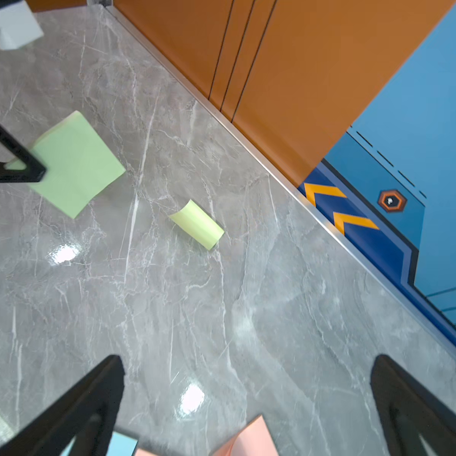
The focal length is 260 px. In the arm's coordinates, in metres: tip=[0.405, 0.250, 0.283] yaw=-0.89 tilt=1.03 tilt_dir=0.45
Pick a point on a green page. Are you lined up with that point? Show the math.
Green page: at (82, 165)
Going straight down, the gripper lands at: (171, 375)
Gap right in the image ≈ -0.127 m
Gap up in the image ≈ 0.167 m
Image right, in the arm's axes = (cos(yaw), sin(yaw)) = (cos(-0.89), sin(-0.89)) = (0.629, -0.777)
Image up, in the arm's axes = (-sin(yaw), cos(yaw)) = (0.777, 0.629)
Move = gap right × image right + gap up × image up = -0.127 × (0.629, -0.777) + 0.167 × (0.777, 0.629) = (0.050, 0.204) m
Target = tip + move = (0.405, 0.250) + (0.050, 0.204) = (0.455, 0.454) m
Length of the move = √(0.050² + 0.204²) = 0.210 m
Lined up (within 0.02 m)? 0.210 ≥ 0.02, so no
